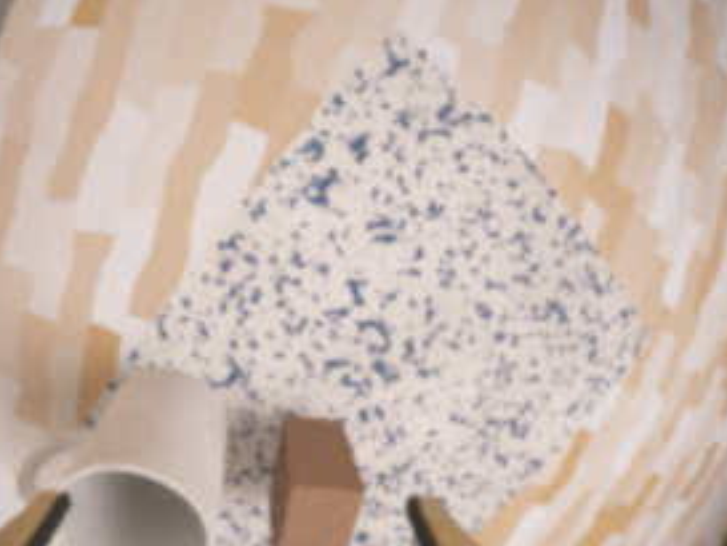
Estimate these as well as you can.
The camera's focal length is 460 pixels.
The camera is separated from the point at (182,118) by 224 millimetres.
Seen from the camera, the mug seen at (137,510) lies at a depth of 206 millimetres.
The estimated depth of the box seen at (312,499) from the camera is 197 millimetres.
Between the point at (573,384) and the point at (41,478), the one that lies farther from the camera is the point at (573,384).
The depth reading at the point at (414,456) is 291 millimetres.
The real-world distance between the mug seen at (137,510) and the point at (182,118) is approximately 217 millimetres.
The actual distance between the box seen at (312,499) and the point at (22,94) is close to 271 millimetres.
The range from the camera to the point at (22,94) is 199 millimetres.
